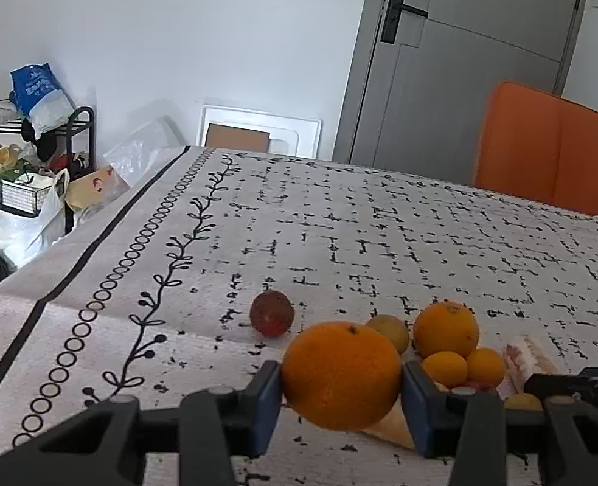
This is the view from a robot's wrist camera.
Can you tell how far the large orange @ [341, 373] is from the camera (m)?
0.133 m
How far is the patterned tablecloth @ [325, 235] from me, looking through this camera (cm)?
36.2 cm
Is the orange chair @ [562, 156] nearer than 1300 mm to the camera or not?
yep
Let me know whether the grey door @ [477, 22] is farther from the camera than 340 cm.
nope
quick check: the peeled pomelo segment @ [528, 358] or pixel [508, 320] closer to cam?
the peeled pomelo segment @ [528, 358]
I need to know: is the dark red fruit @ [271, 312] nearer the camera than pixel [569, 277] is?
yep
